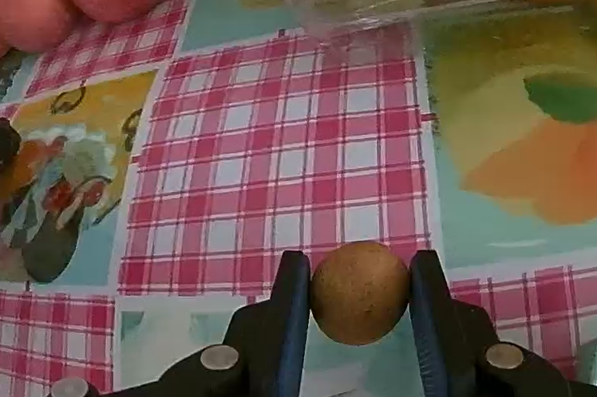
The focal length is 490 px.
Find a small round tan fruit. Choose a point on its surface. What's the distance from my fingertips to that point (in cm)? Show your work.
Where the fingertips would meet: pixel (357, 274), depth: about 12.9 cm
Small round tan fruit: pixel (362, 281), depth: about 11.2 cm
Ahead = object depth - fingertip depth = 11.2 - 12.9 = -1.7 cm
Right of the fingertips: about 0.1 cm
Down from the fingertips: about -0.3 cm
Straight-line distance = sqrt(ahead^2 + right^2 + down^2) = sqrt((-1.7)^2 + 0.1^2 + (-0.3)^2) = 1.7 cm
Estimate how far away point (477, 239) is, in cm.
14.9
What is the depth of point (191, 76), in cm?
22.6
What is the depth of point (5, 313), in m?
0.184
